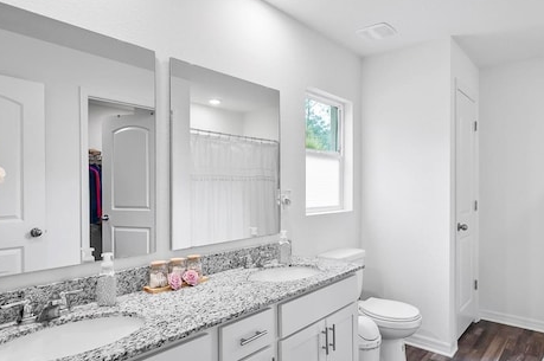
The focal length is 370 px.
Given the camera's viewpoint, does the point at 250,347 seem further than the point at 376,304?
No

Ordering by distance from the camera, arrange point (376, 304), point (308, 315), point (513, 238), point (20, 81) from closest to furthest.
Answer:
point (20, 81)
point (308, 315)
point (376, 304)
point (513, 238)

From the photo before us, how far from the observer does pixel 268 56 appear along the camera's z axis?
2411 mm

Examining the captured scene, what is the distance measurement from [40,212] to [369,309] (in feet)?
6.63

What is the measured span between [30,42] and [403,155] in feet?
8.38

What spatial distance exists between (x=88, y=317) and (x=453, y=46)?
2.98m

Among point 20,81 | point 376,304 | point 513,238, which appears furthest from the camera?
point 513,238

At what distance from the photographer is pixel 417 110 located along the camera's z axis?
2.95 meters

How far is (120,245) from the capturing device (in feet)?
5.52

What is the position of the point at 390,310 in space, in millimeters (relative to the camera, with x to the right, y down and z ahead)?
(838, 919, 2483)

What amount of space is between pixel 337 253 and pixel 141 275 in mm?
1544

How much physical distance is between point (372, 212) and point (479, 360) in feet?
4.65

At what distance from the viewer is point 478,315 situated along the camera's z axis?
3.38m

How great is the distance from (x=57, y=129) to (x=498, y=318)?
12.6 feet

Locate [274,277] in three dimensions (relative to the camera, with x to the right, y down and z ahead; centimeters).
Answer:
(2, 57, 212)

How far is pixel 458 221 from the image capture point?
2905mm

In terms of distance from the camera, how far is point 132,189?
174 centimetres

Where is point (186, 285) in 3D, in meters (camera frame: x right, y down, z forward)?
(-0.39, 0.49, 1.74)

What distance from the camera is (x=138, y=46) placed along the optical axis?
1764 mm

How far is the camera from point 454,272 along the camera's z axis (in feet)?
9.18

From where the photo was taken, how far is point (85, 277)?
155 centimetres

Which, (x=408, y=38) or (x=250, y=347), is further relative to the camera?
(x=408, y=38)

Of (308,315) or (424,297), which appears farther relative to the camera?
(424,297)
